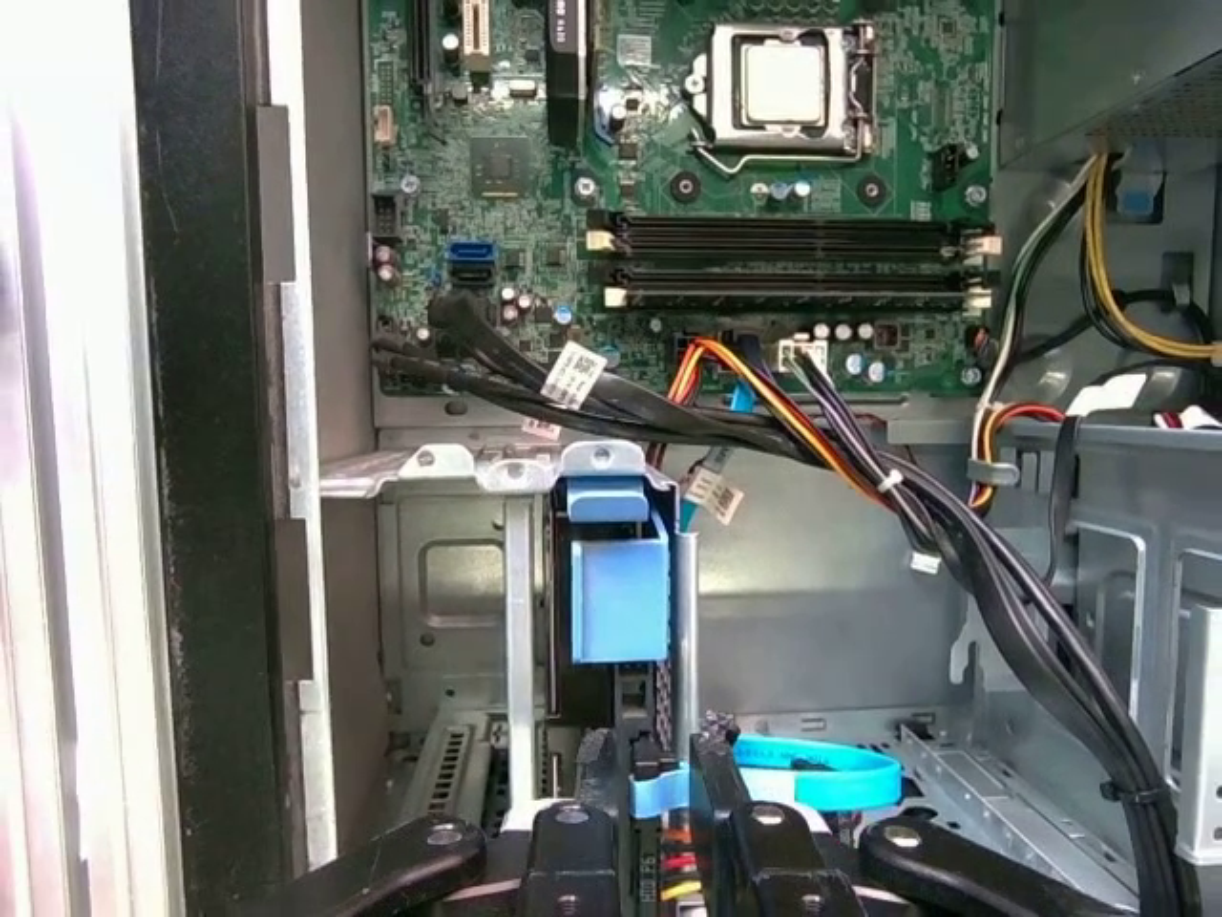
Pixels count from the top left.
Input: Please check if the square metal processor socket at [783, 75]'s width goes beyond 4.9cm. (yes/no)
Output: No.
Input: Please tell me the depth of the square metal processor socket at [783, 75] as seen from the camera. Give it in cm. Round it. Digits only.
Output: 29
